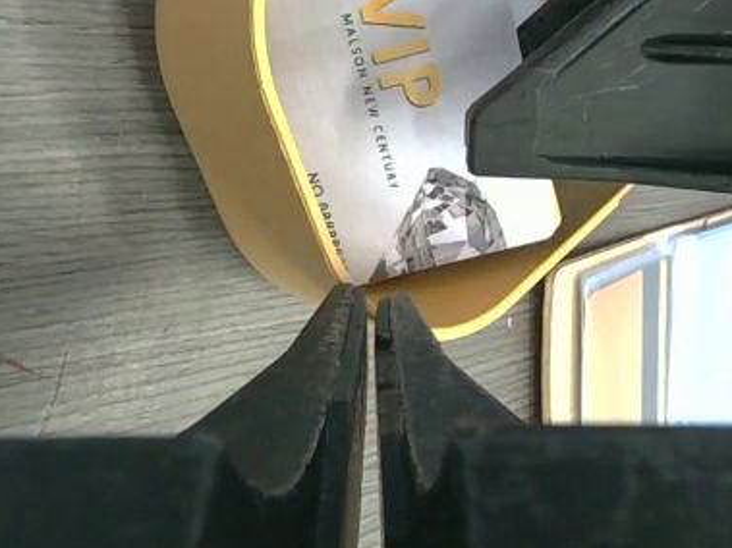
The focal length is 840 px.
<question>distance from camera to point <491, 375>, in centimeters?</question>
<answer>Close to 24.9 cm.</answer>
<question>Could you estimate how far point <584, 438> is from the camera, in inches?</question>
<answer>That's 1.4 in.</answer>
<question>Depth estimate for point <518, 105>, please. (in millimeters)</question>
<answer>Around 142 mm.</answer>
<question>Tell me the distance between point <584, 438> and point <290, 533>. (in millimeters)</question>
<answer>21 mm</answer>
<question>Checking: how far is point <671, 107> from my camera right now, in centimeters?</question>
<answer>I'd estimate 14.2 cm.</answer>
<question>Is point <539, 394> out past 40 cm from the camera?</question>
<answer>no</answer>
